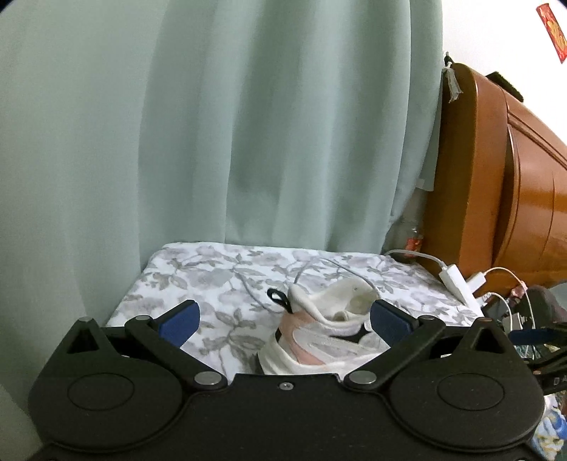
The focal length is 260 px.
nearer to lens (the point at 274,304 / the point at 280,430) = The point at 280,430
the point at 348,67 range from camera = 19.5 inches
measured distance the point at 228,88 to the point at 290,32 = 7.2 inches
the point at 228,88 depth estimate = 18.1 inches
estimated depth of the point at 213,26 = 15.3 inches
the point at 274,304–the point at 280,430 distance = 14.9 inches
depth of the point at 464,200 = 19.5 inches
